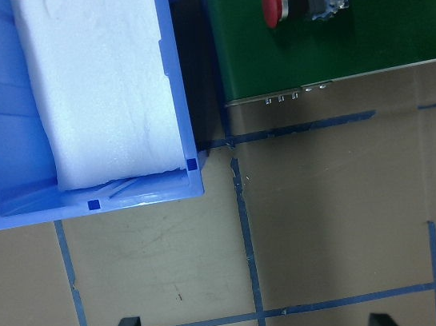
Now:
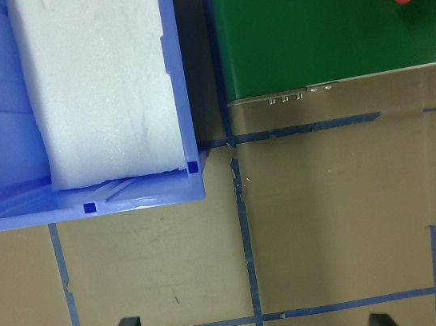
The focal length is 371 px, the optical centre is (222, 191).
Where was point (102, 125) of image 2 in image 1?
[105, 127]
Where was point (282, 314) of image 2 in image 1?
[284, 310]
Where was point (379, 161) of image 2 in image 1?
[376, 159]
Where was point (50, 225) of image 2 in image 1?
[56, 223]
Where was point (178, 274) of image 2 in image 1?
[181, 271]
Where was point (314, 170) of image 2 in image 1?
[312, 168]
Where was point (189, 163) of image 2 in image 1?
[188, 160]
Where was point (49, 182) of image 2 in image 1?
[55, 183]
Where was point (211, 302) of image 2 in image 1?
[213, 299]
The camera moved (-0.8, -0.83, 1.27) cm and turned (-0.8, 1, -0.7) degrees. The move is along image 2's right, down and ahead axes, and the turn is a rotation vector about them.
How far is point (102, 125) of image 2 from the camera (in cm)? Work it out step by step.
Match in image 1: (105, 127)
Lens distortion: small
Without the rotation = (105, 127) rotated by (0.8, -1, 0.7) degrees = (98, 120)
Parallax in y = 120 - 125 = -5 px, too small to triangulate
Estimated depth ≈ 42.0 cm
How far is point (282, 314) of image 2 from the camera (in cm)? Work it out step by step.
Match in image 1: (284, 310)
Lens distortion: small
Without the rotation = (284, 310) rotated by (0.8, -1, 0.7) degrees = (276, 305)
Parallax in y = 305 - 314 = -9 px, too small to triangulate
Estimated depth ≈ 49.8 cm
